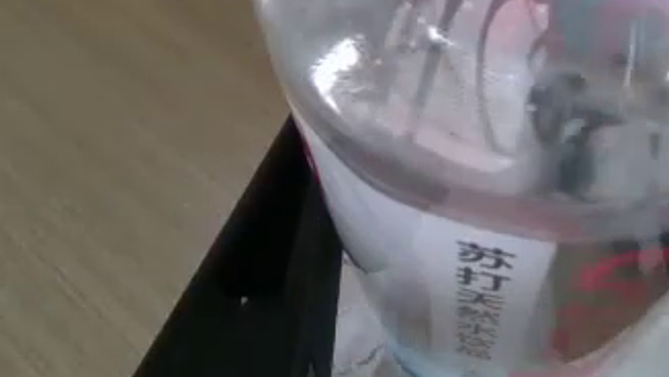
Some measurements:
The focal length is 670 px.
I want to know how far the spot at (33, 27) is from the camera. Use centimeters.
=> 44.5cm.
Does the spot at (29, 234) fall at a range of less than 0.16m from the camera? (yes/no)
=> No.
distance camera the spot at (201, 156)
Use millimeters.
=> 397mm.
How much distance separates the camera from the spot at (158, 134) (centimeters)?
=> 40.4cm.
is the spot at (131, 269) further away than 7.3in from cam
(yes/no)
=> Yes.
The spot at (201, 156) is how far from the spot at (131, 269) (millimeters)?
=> 71mm.
